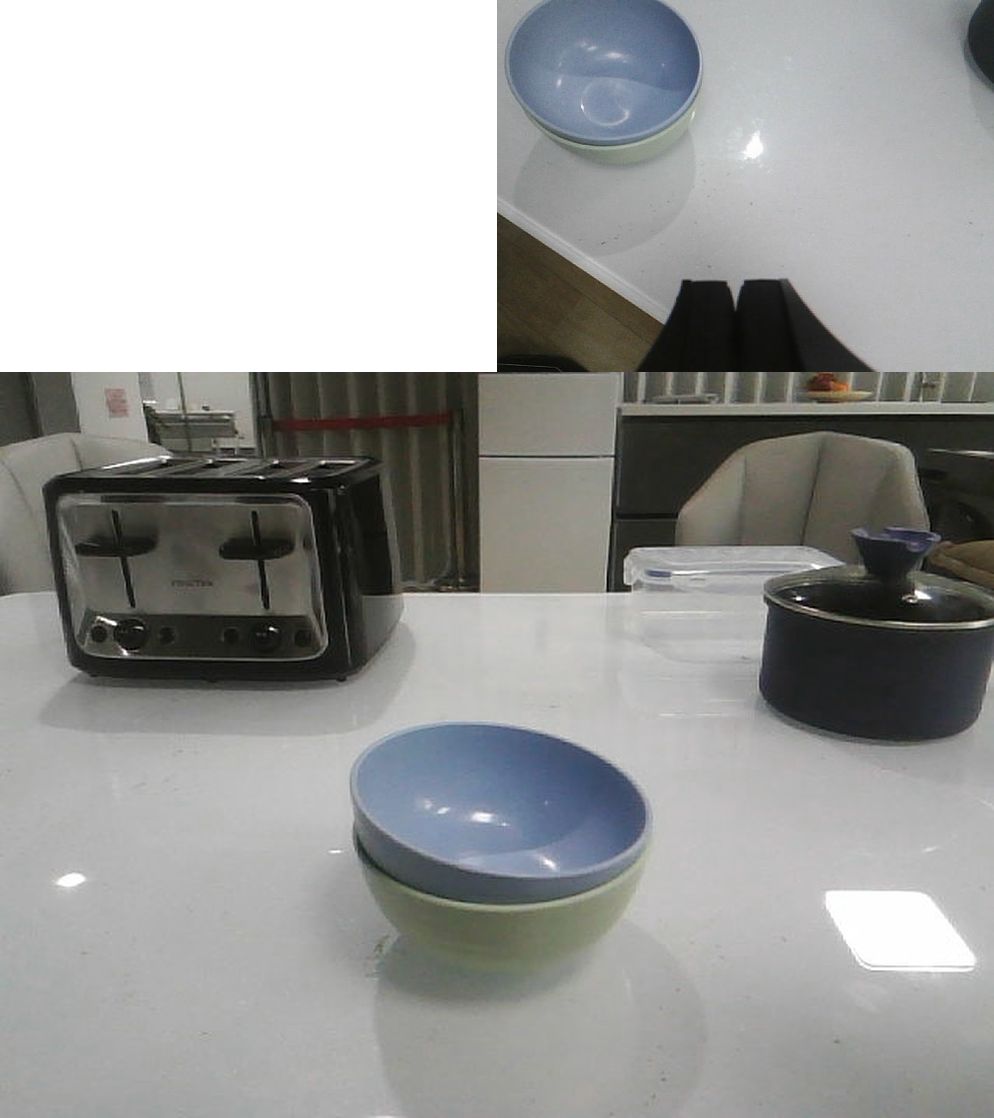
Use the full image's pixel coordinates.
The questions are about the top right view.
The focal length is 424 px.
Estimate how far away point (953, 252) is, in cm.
32.6
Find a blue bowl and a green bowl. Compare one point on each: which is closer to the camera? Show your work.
Blue bowl: at (602, 70), depth ≈ 37.0 cm
Green bowl: at (622, 150), depth ≈ 29.8 cm
Depths: 29.8 < 37.0
Answer: green bowl
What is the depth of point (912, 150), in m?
0.367
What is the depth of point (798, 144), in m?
0.366
